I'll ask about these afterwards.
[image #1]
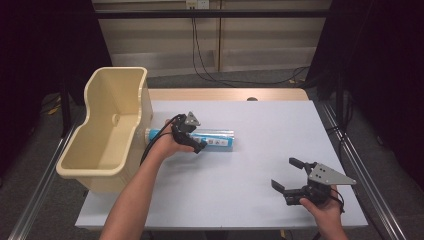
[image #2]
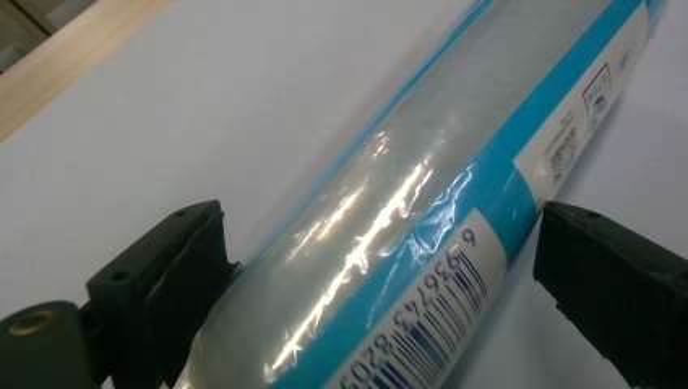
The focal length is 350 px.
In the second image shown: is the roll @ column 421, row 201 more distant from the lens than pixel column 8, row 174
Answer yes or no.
no
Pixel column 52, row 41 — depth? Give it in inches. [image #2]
10.7
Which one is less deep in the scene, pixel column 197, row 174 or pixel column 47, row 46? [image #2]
pixel column 197, row 174
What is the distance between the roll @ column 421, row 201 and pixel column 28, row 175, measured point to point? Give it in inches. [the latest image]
8.2
